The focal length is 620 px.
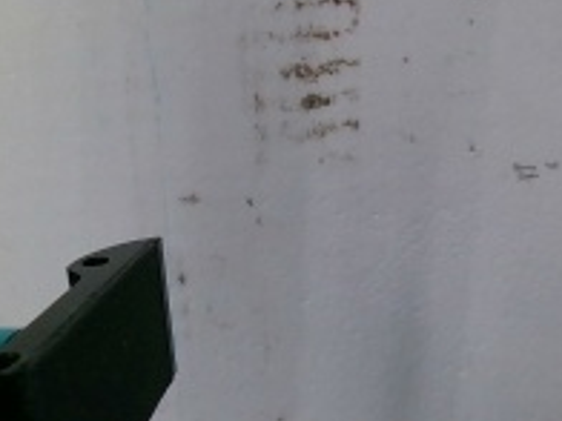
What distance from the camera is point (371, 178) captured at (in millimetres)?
229

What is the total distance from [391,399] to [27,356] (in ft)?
0.623

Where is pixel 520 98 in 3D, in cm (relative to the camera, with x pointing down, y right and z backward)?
(-4.0, 8.5, -21.4)

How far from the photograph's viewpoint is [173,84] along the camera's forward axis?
0.242 metres

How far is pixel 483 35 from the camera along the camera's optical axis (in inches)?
8.47

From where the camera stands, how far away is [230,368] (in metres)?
0.250

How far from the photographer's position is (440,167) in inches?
8.78

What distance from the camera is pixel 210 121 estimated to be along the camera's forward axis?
24.0cm

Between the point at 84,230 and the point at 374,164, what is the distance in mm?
117

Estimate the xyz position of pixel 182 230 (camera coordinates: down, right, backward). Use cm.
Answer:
(0.8, -3.7, -24.8)

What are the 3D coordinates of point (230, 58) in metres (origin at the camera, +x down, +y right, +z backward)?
(-0.055, -0.017, -0.236)

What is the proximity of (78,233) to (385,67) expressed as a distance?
0.135 meters

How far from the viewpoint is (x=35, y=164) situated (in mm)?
259

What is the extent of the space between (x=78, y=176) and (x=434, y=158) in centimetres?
13.7

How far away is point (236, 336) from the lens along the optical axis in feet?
0.813

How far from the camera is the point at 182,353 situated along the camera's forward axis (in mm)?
254

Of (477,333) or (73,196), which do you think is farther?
(73,196)

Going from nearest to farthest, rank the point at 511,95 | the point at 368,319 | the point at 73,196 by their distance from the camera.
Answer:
1. the point at 511,95
2. the point at 368,319
3. the point at 73,196

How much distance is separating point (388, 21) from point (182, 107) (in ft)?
0.269

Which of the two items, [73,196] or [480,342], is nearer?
[480,342]

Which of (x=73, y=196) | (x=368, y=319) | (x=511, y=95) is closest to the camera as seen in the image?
(x=511, y=95)
